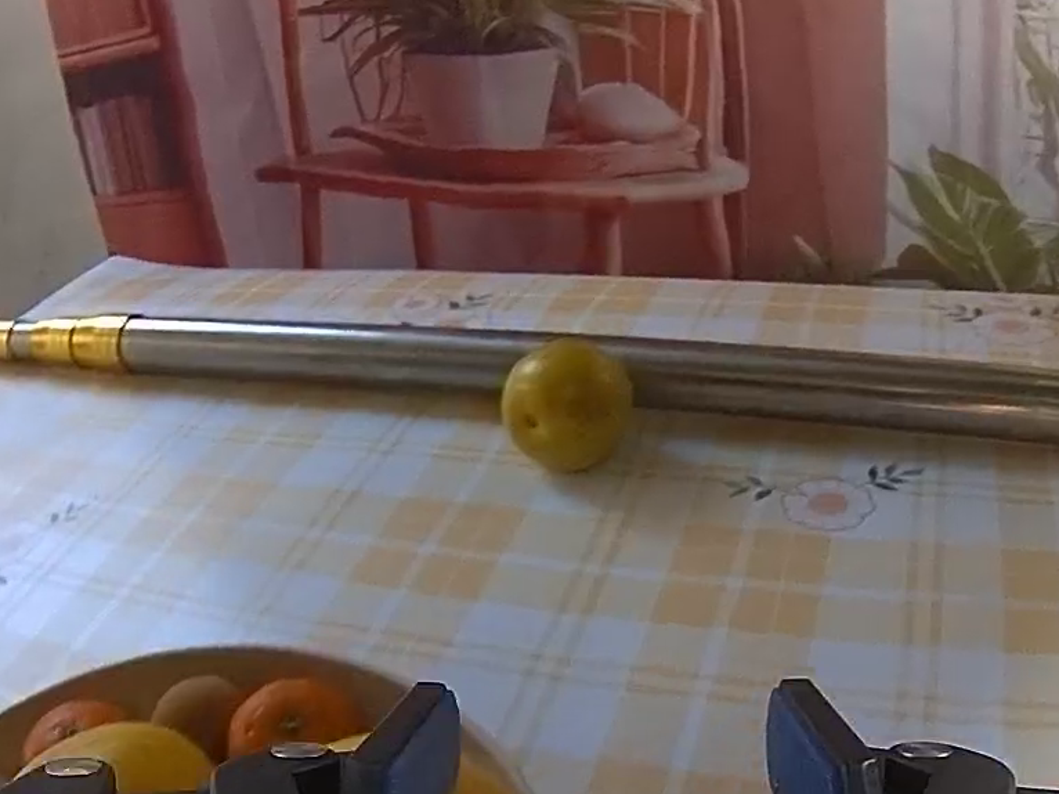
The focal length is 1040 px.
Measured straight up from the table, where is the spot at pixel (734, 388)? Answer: It's 18 millimetres up.
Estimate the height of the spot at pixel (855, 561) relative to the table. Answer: Its height is 0 millimetres.
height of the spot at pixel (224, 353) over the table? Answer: It's 17 millimetres up.
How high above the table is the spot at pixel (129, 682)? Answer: It's 25 millimetres up.
